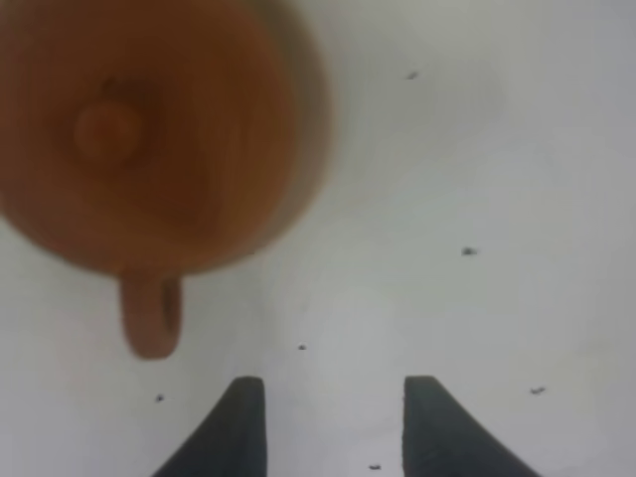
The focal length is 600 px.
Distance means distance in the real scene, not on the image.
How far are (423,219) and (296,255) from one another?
0.049 meters

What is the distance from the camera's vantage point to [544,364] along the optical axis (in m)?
0.234

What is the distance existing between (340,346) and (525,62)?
0.401ft

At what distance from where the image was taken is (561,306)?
226 millimetres

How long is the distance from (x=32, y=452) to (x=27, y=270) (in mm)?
83

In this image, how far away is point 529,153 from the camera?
0.688ft

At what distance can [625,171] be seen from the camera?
210 millimetres

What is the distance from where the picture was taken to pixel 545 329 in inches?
9.04

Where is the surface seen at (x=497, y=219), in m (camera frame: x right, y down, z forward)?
(0.065, -0.006, 0.218)

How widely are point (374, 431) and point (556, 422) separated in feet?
0.235

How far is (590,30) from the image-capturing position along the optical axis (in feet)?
0.646

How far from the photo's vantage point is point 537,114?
206 millimetres

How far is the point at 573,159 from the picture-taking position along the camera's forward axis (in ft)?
0.687

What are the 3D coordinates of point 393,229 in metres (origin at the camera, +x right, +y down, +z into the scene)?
(0.028, -0.003, 0.222)
